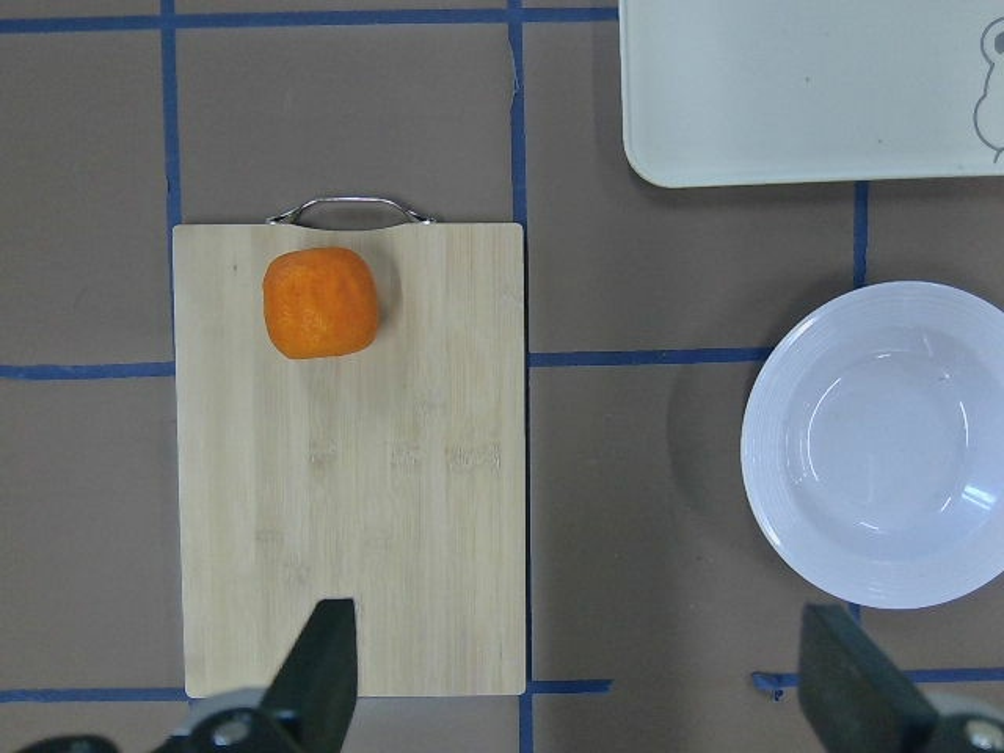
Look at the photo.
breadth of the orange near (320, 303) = 6.8 cm
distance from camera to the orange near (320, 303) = 43.2 cm
